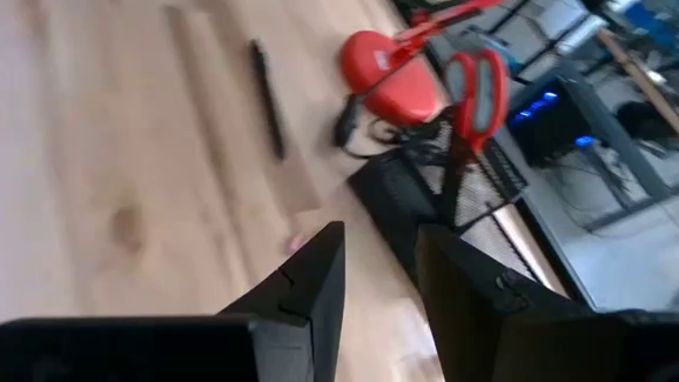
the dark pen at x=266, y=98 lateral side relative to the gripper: Left
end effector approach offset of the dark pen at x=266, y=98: 0.274 meters
